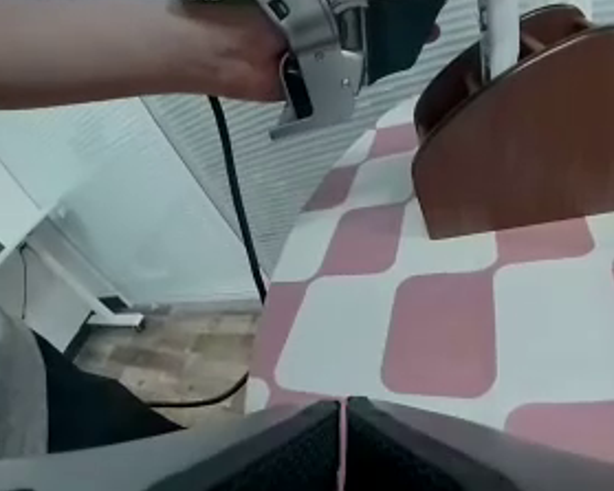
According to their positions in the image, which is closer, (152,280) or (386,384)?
(386,384)

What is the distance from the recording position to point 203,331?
1466 millimetres

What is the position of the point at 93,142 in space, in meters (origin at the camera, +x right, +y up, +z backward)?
(-0.787, 0.371, -1.097)

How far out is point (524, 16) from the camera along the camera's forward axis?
18.4 cm

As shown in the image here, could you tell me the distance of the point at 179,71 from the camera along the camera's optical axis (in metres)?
0.185

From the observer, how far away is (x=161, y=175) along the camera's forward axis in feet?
3.678

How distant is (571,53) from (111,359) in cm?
202.6

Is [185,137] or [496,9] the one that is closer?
[496,9]

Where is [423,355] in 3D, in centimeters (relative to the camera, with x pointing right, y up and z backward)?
(6.5, -6.3, -17.7)

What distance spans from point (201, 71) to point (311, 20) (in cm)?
7.6

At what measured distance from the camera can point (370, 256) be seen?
25.9 centimetres

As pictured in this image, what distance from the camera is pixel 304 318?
24.3 cm

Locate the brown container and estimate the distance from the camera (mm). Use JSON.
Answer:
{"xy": [540, 131], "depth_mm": 159}

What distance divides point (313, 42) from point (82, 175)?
143.3cm

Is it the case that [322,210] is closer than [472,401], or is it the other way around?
[472,401]

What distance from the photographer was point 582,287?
0.505 feet

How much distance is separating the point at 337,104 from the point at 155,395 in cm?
147.9

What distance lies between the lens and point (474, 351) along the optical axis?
0.163 m
